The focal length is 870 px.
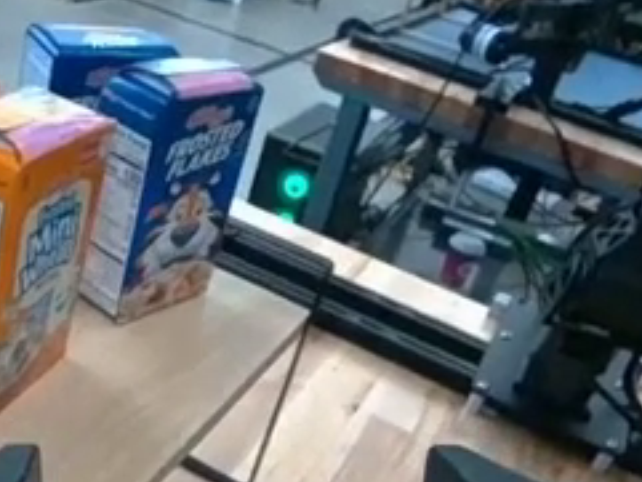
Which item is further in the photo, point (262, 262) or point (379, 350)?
point (262, 262)

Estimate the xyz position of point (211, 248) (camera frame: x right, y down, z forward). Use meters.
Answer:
(-0.060, 0.005, 0.465)

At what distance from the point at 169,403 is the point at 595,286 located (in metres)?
0.41

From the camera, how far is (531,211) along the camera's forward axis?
129.75 inches

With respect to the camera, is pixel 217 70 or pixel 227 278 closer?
pixel 217 70

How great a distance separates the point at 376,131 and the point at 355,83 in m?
0.42

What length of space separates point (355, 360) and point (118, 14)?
4.41m

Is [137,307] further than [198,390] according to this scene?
Yes

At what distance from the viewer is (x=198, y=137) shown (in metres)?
0.41

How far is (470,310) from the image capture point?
2.930ft

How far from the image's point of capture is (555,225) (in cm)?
334.3

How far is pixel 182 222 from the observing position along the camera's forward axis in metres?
0.43

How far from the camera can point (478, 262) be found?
253.6 centimetres

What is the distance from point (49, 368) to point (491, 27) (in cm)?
141.3

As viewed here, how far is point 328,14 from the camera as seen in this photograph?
19.786 feet

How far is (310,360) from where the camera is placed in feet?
2.43

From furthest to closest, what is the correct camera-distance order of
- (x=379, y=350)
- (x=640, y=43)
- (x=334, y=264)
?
(x=640, y=43)
(x=334, y=264)
(x=379, y=350)

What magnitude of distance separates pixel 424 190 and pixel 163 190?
101.41 inches

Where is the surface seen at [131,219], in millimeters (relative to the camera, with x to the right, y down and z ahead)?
(-91, -10, 408)

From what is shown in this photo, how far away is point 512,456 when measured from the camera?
27.70 inches

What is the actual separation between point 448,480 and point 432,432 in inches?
24.30

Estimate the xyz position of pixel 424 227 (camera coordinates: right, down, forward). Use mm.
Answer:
(318, -35, 2898)

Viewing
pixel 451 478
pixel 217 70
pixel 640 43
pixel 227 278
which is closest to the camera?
pixel 451 478
